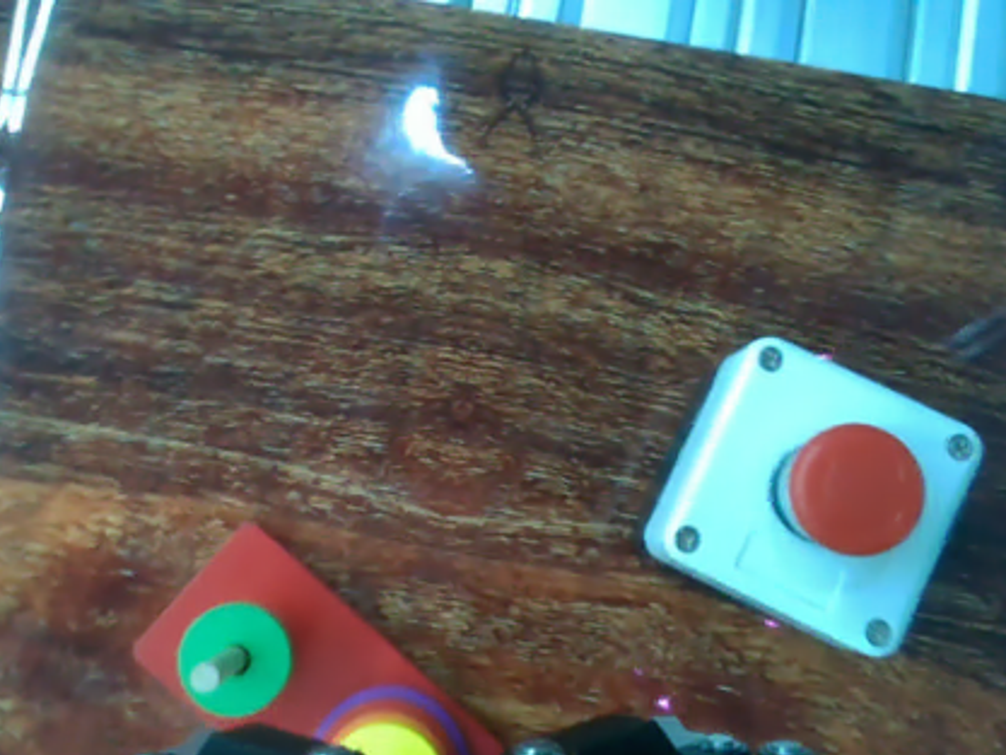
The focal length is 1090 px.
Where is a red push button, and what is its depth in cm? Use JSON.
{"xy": [857, 473], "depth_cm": 27.7}
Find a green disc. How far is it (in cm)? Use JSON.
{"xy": [235, 625], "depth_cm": 32.7}
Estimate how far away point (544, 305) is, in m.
0.38
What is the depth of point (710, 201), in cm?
38.2
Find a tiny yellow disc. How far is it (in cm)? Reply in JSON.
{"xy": [384, 744], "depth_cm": 32.4}
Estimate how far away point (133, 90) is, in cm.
38.8
